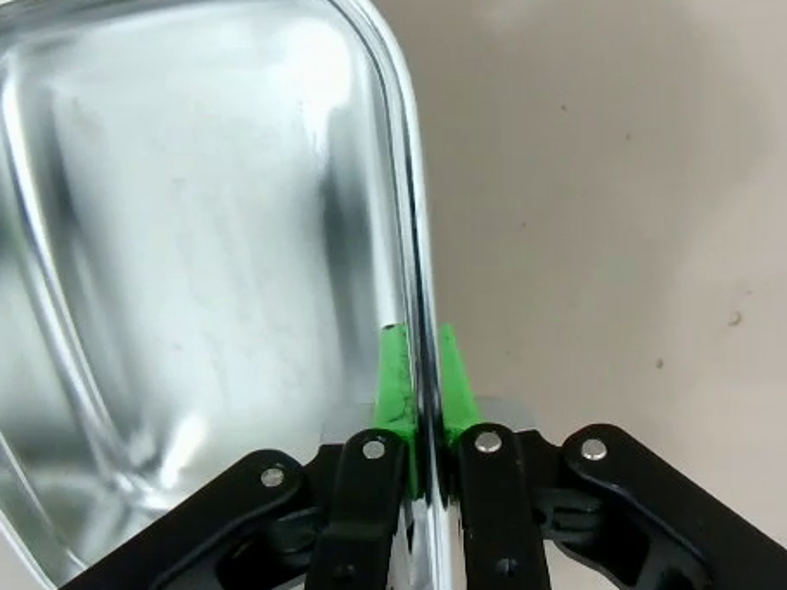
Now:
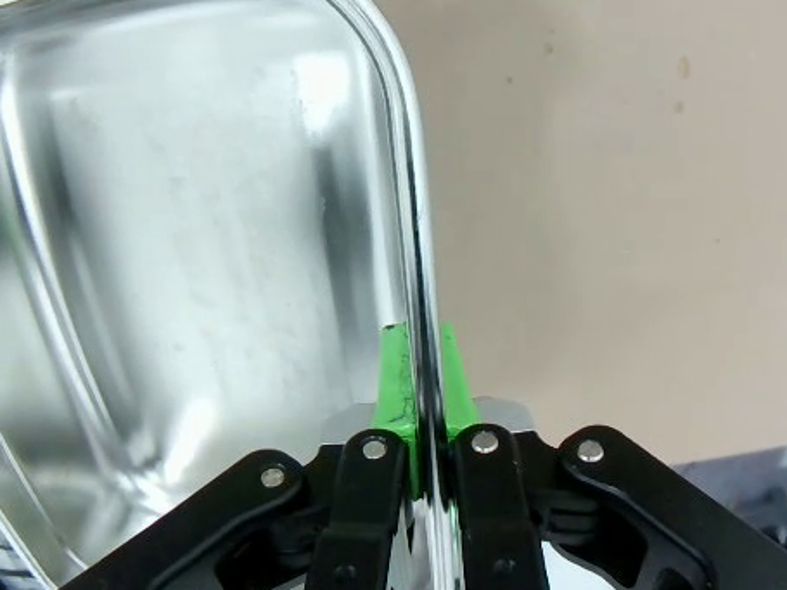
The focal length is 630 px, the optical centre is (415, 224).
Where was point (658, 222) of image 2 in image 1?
out of view
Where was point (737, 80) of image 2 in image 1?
out of view
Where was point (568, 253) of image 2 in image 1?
hidden
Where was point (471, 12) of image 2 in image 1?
[626, 256]
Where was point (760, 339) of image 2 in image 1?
out of view
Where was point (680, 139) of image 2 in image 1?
out of view
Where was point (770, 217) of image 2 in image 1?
out of view
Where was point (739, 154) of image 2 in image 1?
out of view
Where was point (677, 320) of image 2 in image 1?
out of view
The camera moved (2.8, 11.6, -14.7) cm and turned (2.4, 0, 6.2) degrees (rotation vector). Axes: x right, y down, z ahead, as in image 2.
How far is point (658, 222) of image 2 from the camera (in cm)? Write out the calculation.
In image 1: out of view, so can't triangulate
Estimated depth: about 35.1 cm
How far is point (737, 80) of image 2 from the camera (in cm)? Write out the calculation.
In image 1: out of view, so can't triangulate
Estimated depth: about 32.0 cm
